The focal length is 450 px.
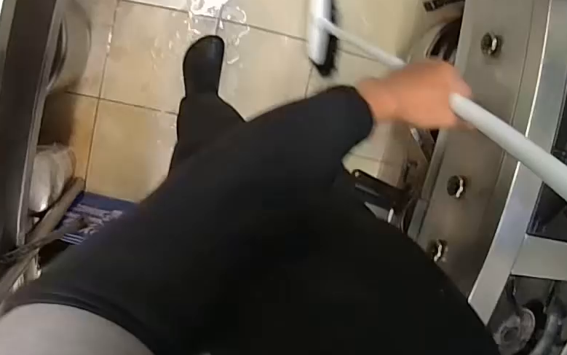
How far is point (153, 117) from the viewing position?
131.3cm

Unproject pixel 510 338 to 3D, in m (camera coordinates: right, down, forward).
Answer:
(0.516, 0.347, 0.859)

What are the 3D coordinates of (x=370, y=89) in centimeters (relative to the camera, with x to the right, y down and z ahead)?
(9.6, -9.3, 47.5)

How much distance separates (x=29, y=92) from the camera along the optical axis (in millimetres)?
687

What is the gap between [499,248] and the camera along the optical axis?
70.8 cm

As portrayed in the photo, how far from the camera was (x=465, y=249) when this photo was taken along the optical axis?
0.792 meters

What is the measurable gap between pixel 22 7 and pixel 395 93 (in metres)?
0.594

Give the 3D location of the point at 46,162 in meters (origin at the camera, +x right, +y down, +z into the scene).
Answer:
(-0.615, -0.036, 1.061)

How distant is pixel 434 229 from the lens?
0.915m

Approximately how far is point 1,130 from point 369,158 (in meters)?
1.098

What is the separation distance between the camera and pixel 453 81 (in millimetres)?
500

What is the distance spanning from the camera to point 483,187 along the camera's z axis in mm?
774

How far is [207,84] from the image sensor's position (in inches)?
49.18

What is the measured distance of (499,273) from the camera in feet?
2.351

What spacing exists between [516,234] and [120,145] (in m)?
1.097
